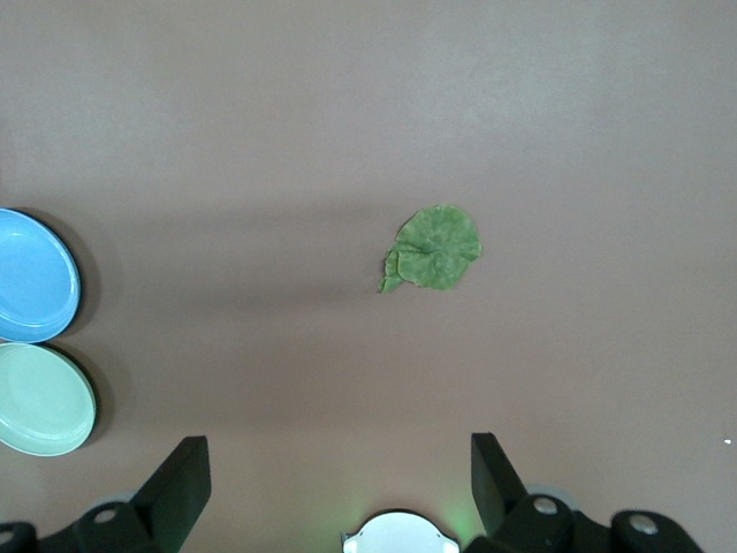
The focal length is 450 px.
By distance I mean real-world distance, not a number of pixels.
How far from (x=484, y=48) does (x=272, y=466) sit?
2.179 ft

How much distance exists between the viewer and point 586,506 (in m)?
0.685

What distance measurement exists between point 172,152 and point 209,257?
144 millimetres

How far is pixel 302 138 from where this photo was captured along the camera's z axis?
559mm

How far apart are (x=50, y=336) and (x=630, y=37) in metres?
0.850

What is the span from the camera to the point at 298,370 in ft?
2.145

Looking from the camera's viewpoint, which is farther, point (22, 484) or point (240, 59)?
point (22, 484)

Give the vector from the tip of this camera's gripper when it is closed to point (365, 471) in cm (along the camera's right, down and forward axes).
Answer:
(0.2, 24.4, 53.4)

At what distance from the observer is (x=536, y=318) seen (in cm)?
60.4

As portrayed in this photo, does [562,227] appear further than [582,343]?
No

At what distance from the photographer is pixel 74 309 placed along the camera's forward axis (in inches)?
24.53

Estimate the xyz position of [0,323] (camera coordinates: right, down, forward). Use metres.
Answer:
(-0.548, 0.066, 0.652)

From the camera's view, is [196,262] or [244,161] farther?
[196,262]

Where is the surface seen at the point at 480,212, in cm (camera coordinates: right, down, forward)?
(14.0, -8.4, 56.9)

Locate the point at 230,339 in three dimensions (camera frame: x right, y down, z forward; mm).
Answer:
(-204, 89, 648)

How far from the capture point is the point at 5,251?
62.6 cm

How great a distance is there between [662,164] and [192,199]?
0.595 meters

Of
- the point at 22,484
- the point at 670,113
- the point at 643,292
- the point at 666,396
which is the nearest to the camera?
the point at 670,113

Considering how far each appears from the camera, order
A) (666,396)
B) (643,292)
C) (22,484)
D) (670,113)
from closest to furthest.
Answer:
1. (670,113)
2. (643,292)
3. (666,396)
4. (22,484)

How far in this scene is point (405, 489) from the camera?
27.61 inches

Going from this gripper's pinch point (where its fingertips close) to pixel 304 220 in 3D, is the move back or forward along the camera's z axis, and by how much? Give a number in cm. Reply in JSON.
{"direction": "forward", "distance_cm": 42.5}

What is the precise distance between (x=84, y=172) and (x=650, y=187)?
0.730m

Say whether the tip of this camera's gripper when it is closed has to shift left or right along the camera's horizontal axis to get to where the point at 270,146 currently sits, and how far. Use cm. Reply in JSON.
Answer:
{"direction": "left", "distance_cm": 11.8}

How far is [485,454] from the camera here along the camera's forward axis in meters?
0.132

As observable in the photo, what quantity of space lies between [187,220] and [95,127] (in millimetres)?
164

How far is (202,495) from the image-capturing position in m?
0.144

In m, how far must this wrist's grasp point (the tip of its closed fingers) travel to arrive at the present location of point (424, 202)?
0.443
